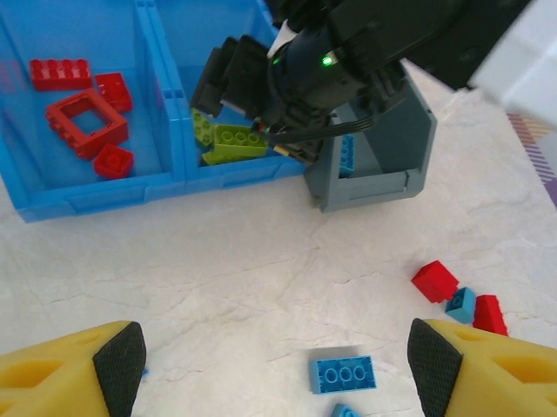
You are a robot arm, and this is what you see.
Told to pick the object farther right in the photo, which should the robot choose: the blue brick located at [342, 373] or the red brick located at [433, 281]?
Answer: the red brick
If the grey bin located at [374, 187] swapped spots with whatever lies at the centre of the frame, would the centre item head right or left?
Answer: right
Suppose the blue brick located at [342, 373] stays put and the red brick located at [433, 281] gets nudged toward it. Seen from the camera, does the red brick located at [433, 281] slide left or right?
Answer: left
